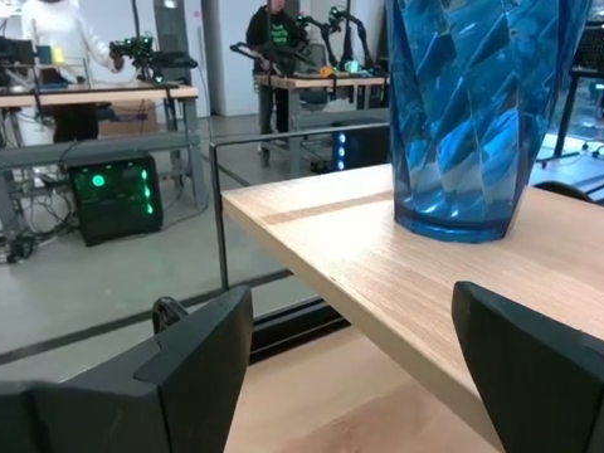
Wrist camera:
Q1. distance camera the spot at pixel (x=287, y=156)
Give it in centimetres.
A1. Depth: 368.5 centimetres.

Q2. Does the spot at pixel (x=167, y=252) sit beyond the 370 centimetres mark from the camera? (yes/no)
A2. no

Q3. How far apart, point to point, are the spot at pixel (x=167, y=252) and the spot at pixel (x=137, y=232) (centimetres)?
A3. My estimate is 33.9 centimetres.

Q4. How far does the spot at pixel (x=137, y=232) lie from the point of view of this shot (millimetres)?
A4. The spot at pixel (x=137, y=232) sits about 2616 millimetres away.

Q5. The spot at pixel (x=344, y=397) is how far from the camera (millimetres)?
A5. Approximately 299 millimetres.

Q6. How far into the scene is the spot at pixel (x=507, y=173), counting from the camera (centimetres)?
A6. Estimated at 18.8 centimetres.

